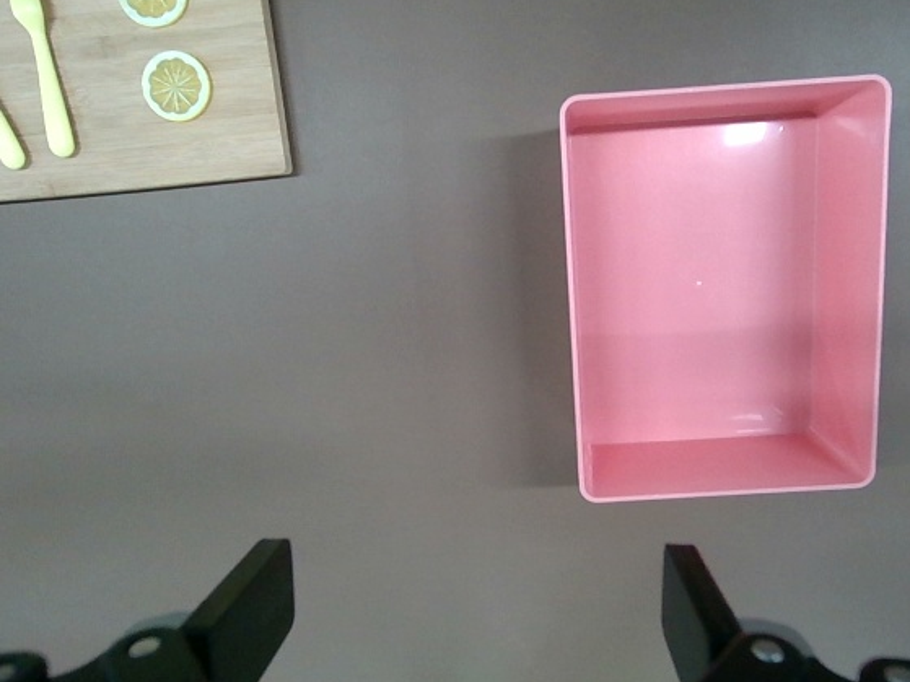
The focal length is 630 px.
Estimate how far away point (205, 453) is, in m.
0.628
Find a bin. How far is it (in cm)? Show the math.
Location: (847, 275)
Opposite edges: (570, 298), (882, 281)
Size in the image = sqrt((882 - 570)^2 + (298 - 281)^2) = 312 px
Actual size: about 25.9 cm
Distance from the camera = focal length * actual size / size in the image = 630 * 25.9 / 312 = 52.3 cm
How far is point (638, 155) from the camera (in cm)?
56.7
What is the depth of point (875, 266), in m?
0.487
